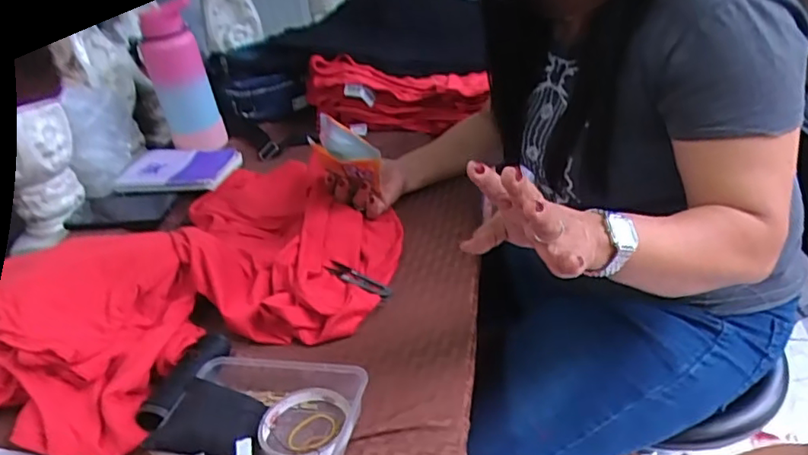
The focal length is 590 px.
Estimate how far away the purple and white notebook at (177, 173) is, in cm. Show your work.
Endpoints: (125, 170), (240, 167)
Real size ≈ 19.4 cm
Apparent size = sqrt((240 - 125)^2 + (170 - 167)^2) = 115 px
Depth = focal length * real size / apparent size = 590 * 19.4 / 115 = 99.5 cm
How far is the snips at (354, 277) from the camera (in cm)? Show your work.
Endpoints: (326, 266), (390, 295)
Real size ≈ 8.8 cm
Apparent size = sqrt((390 - 326)^2 + (295 - 266)^2) = 70 px
Depth = focal length * real size / apparent size = 590 * 8.8 / 70 = 74.2 cm
